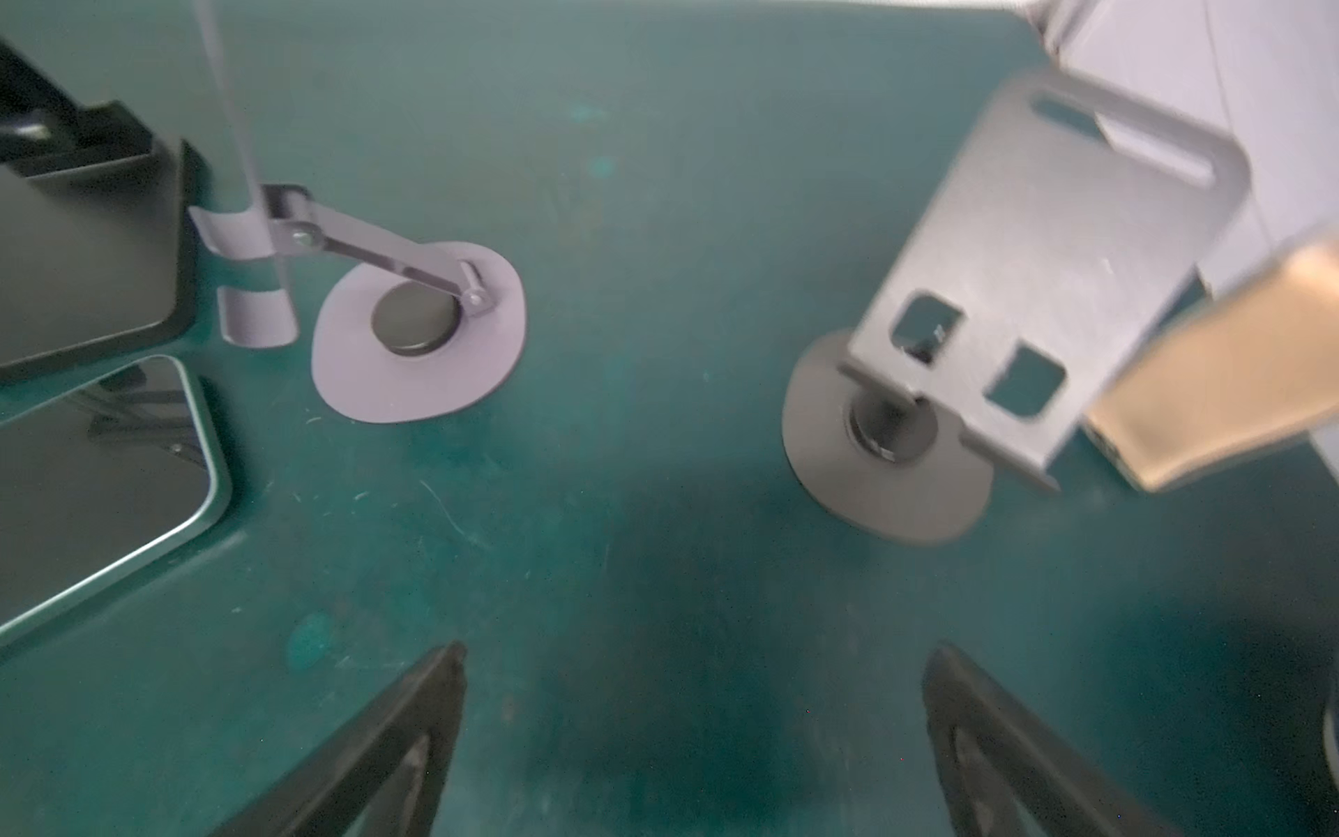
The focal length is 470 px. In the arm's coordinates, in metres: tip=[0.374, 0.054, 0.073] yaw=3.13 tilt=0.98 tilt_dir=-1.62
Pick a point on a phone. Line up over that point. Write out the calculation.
Phone: pixel (137, 513)
Going straight down, the gripper lands at: (678, 675)
Error right in the image ≈ -0.181 m
Error up in the image ≈ 0.045 m
Image right, in the arm's axes = (cos(yaw), sin(yaw)) = (cos(3.13), sin(3.13)) = (-1.000, 0.012)
Image up, in the arm's axes = (-sin(yaw), cos(yaw)) = (-0.012, -1.000)
Move = error right * image right + error up * image up = -0.181 * (-1.000, 0.012) + 0.045 * (-0.012, -1.000) = (0.180, -0.047) m
Goal = tip + move = (0.374, 0.054) + (0.180, -0.047) = (0.554, 0.007) m
Length of the move = sqrt(0.180^2 + (-0.047)^2) = 0.186 m
Lined up before the move (within 0.02 m)? 0.186 >= 0.02, so no
